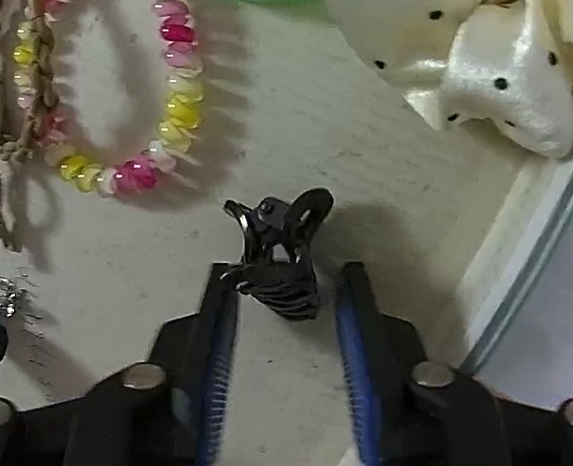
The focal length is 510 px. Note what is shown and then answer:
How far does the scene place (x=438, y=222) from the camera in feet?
0.405

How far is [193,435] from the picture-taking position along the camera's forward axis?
74 mm

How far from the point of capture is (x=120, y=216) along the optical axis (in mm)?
143

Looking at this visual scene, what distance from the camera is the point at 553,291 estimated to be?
12.3cm

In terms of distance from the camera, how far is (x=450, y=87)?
84mm

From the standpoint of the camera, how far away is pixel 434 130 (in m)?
0.118

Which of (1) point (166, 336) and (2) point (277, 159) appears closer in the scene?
(1) point (166, 336)

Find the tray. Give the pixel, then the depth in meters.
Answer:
(537,201), 0.100 meters

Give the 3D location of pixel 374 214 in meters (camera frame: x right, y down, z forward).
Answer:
(0.022, -0.004, 0.126)

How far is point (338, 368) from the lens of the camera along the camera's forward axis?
0.140 metres

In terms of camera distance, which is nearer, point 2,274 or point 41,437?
point 41,437

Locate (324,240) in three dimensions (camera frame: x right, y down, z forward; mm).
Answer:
(10, 2, 131)

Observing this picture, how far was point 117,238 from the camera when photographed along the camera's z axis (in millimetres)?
145

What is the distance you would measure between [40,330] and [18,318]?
0.035 ft

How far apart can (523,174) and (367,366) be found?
0.208 feet

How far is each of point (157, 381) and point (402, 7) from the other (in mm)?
76

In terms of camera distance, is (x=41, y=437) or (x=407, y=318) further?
(x=407, y=318)

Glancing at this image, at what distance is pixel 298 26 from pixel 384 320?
7.3 cm
